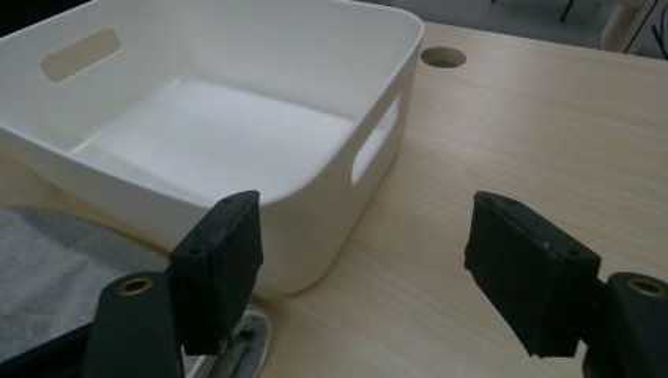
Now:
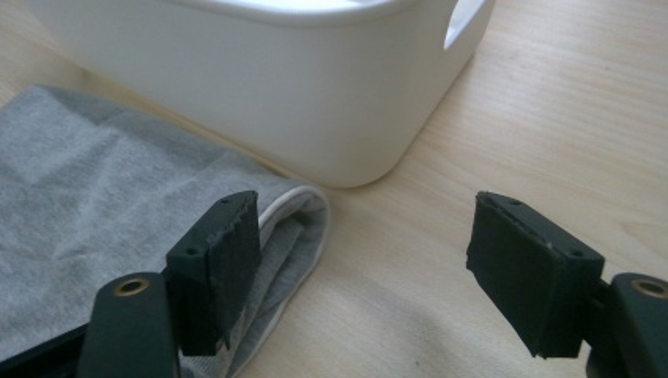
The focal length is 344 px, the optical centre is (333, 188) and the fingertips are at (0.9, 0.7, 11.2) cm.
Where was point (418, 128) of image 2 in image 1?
[347, 231]
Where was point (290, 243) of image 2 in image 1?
[236, 357]
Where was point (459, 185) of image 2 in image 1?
[382, 281]
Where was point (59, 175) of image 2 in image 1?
[31, 303]
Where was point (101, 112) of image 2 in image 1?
[70, 235]
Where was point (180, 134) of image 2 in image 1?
[142, 257]
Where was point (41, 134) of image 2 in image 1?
[14, 260]
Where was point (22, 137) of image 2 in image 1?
out of view
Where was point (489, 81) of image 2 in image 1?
[408, 179]
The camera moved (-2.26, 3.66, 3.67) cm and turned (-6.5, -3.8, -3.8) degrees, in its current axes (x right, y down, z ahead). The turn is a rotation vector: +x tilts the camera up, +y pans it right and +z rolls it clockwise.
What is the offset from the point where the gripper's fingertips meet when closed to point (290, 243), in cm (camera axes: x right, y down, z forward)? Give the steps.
Same point in image 1: (236, 357)
Lens distortion: small
Corrected for the turn = (236, 357) rotated by (6.5, 3.8, 3.8) degrees = (255, 303)
Parallax in y = 303 − 243 = 60 px
Pixels from centre = 303 − 188 = 115 px
Depth = (focal length × move down − pixels from centre × move ahead) / parallax = (344 × 3.66 − 115 × 3.67) / 60 = (1259.04 − 422.05) / 60 = 836.99 / 60 = 13.9 cm
Right of the camera = (x − centre x) × depth / focal length = (290 − 333) × 13.9 / 344 = -1.7 cm
Down from the camera = (y − centre y) × depth / focal length = (243 − 188) × 13.9 / 344 = 2.2 cm
From the fingertips = (right, down, depth) − fingertips = (-1.7, 2.2, 13.9) − (0.9, 0.7, 11.2) = (-2.6, 1.5, 2.7) cm
Would the fingertips close on that exact spot? no
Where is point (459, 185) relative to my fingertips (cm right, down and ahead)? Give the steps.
Same point in image 1: (382, 281)
Lens distortion: small
Corrected for the turn = (382, 281) rotated by (6.5, 3.8, 3.8) degrees = (399, 245)
Parallax in x = 399 − 459 = -60 px
Pixels from centre = 399 − 333 = 66 px
Depth = (focal length × move right − pixels from centre × move ahead) / parallax = (344 × (-2.26) − 66 × 3.67) / (-60) = (-777.44 − 242.22) / (-60) = -1019.66 / (-60) = 17.0 cm
Right of the camera = (x − centre x) × depth / focal length = (459 − 333) × 17.0 / 344 = 6.2 cm
Down from the camera = (y − centre y) × depth / focal length = (185 − 188) × 17.0 / 344 = -0.1 cm
From the fingertips = (right, down, depth) − fingertips = (6.2, -0.1, 17.0) − (0.9, 0.7, 11.2) = (5.3, -0.8, 5.8) cm
Would the fingertips close on that exact spot? no
